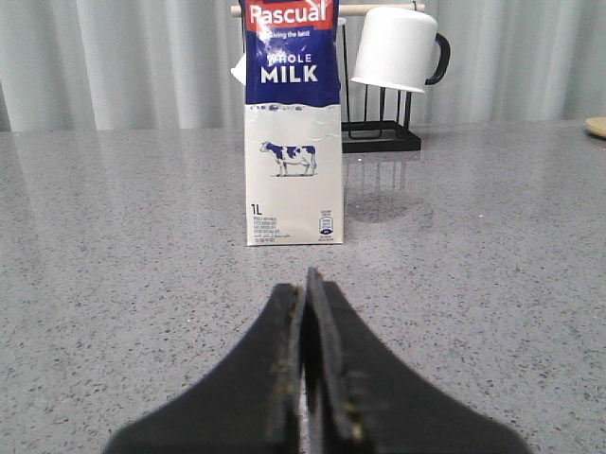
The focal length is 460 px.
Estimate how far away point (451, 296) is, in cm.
29.2
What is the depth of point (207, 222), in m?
0.40
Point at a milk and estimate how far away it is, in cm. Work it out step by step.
Position in the image: (293, 122)
Edges: (244, 123), (340, 121)
Apparent size = √((340 - 244)² + (123 - 121)²) = 96 px
Real size ≈ 6.5 cm
Distance = focal length · real size / apparent size = 460 · 6.5 / 96 = 31.1 cm
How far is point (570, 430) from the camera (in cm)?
19.6
